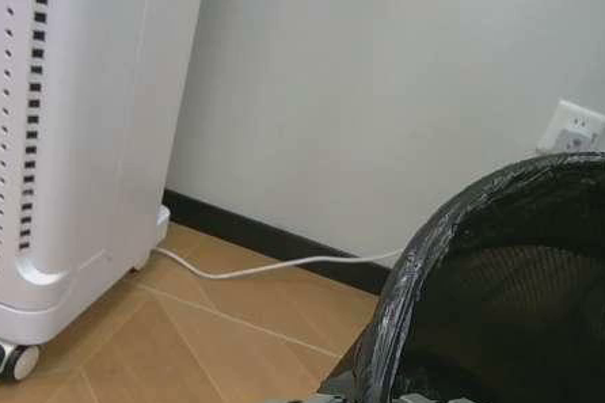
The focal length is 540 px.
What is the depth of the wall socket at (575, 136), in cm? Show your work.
Physical size ~ 8.1 cm
Edge pixels: (549, 123), (596, 146)
Apparent size = sqrt((596 - 549)**2 + (146 - 123)**2) = 52 px
Depth = focal length * physical size / apparent size = 540 * 8.1 / 52 = 84.1 cm
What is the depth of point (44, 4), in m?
0.409
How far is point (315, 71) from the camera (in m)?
0.865
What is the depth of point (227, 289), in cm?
86.2
